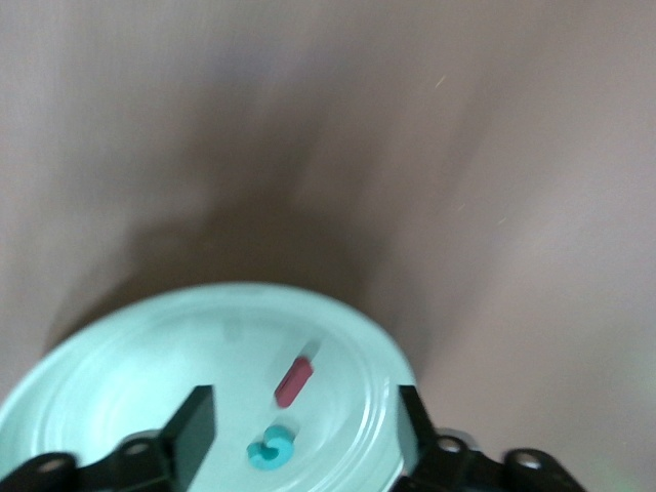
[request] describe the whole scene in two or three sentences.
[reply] a pale teal plate sits on a plain greyish-beige surface, with a small red piece and a curled teal piece on it. two black gripper fingers come in from the bottom of the view, and a soft dark shadow falls on the surface behind the plate.
[request] what is distance of the green plate at pixel (x=123, y=349) to the camera
Measure in centimeters.
[reply] 17.3 cm
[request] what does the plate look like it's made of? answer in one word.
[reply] plastic
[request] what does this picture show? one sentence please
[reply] a light teal plate holding a small red stick-like piece and a curved teal piece, with black gripper fingers reaching in from the bottom.
[request] What's the straight distance from the green plate at pixel (x=123, y=349) over to the point at (x=568, y=418), in centimeters?
[reply] 31.9 cm
